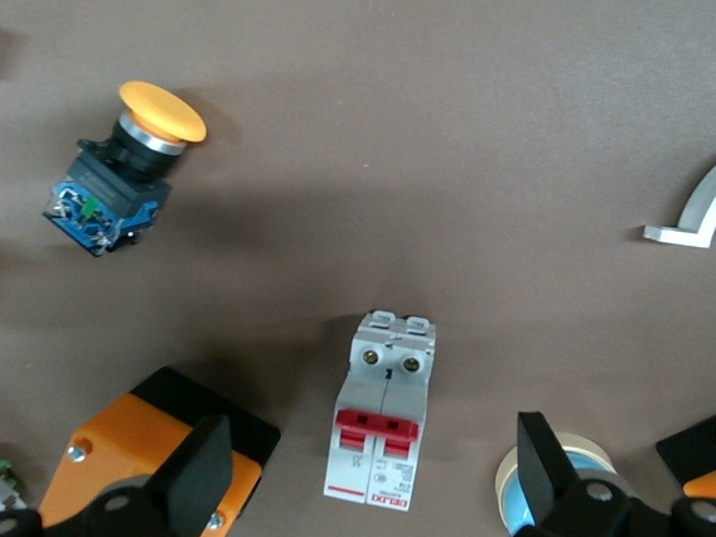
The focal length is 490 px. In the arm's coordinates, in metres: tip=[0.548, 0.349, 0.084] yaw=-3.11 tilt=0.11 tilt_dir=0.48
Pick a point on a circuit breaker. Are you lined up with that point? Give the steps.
Circuit breaker: at (382, 409)
Going straight down, the gripper lands at: (391, 366)
Offset right in the picture ~ -0.001 m
Offset up in the picture ~ -0.009 m
Picture right, in the arm's axes = (cos(yaw), sin(yaw)) = (cos(-3.11), sin(-3.11)) = (-1.000, -0.032)
Picture up, in the arm's axes = (-sin(yaw), cos(yaw)) = (0.032, -1.000)
Move = offset right * picture right + offset up * picture up = -0.001 * (-1.000, -0.032) + (-0.009) * (0.032, -1.000) = (0.001, 0.009) m
Goal = tip + move = (0.548, 0.349) + (0.001, 0.009) = (0.549, 0.358) m
Distance to move = sqrt(0.001**2 + 0.009**2) = 0.009 m
Lined up (within 0.02 m)? 0.009 < 0.02, so yes
